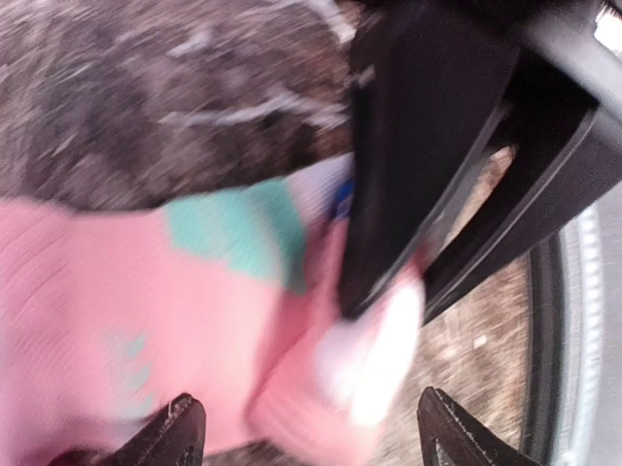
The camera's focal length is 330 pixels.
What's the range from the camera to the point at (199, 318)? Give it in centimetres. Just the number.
9.8
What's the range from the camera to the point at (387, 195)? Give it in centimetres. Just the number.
6.7
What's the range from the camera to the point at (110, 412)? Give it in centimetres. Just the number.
7.6
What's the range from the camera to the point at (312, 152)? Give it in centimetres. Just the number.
12.0
